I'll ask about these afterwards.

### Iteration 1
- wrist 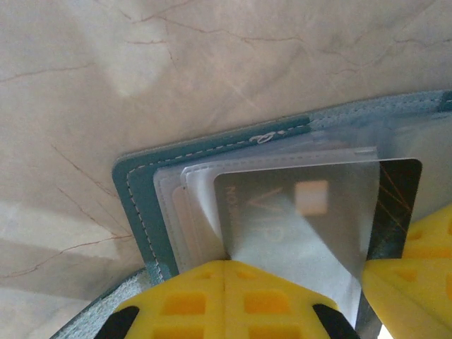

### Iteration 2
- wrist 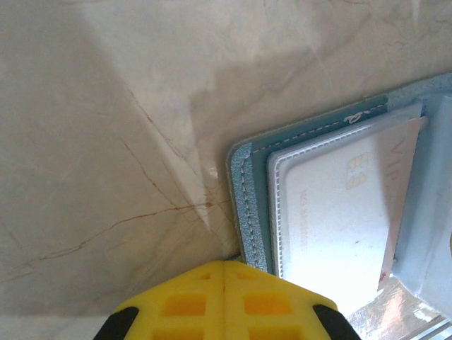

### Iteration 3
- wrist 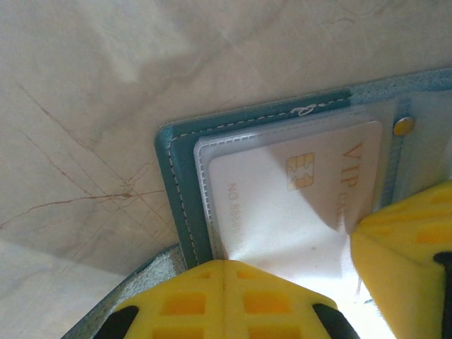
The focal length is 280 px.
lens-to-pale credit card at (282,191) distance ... 8.6 centimeters
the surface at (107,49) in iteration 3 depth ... 6.5 centimeters
